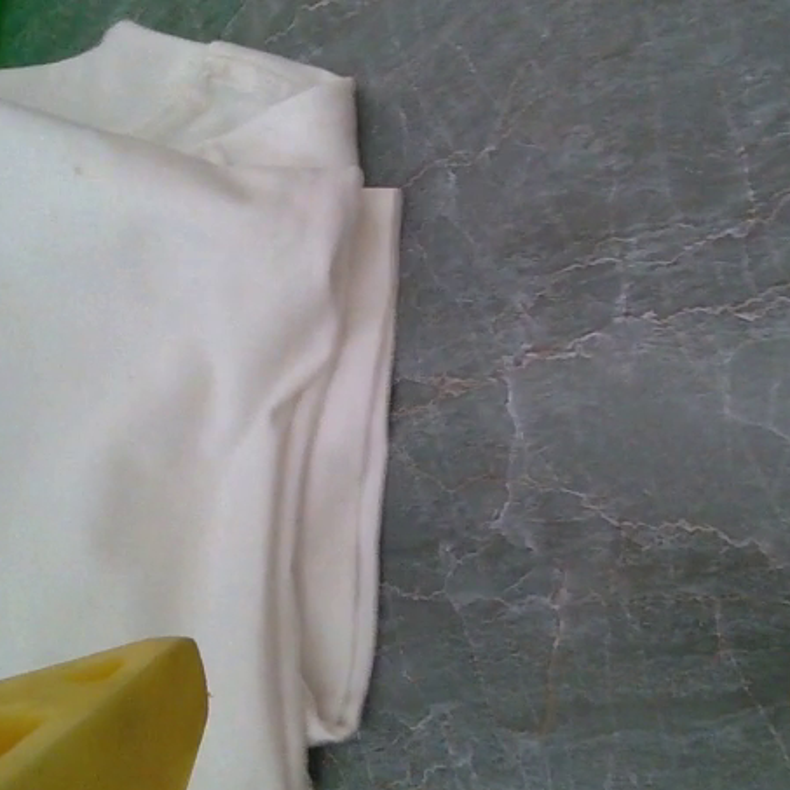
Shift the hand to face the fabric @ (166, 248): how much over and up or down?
left: 9.2 cm / up: 3.1 cm

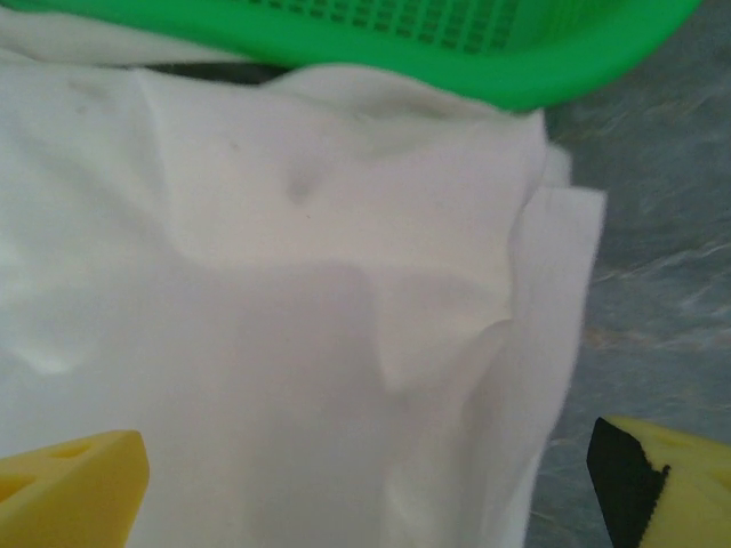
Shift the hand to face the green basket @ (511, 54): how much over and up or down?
right: 4.0 cm / up: 7.3 cm

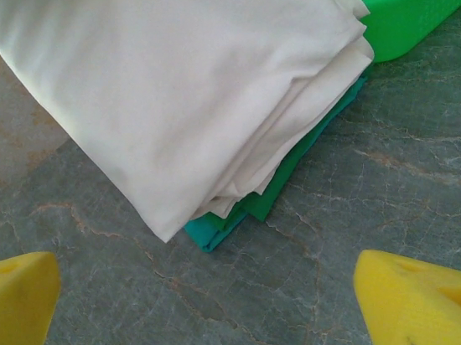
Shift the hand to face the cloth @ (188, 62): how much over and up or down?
left: 1.2 cm / up: 2.5 cm

